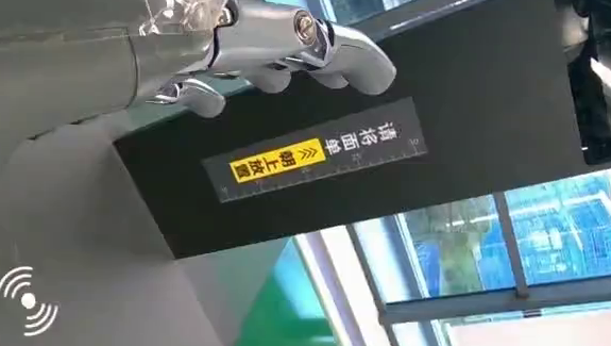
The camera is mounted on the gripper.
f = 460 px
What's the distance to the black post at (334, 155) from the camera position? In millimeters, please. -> 399 millimeters.
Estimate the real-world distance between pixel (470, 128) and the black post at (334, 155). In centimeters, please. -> 11.1 centimeters.
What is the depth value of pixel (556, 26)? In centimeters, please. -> 31.6 centimeters.
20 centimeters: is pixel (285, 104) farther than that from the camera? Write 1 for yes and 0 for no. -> 1
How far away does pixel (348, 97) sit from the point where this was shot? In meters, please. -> 0.373 meters.
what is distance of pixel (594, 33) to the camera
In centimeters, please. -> 31.3 centimeters.
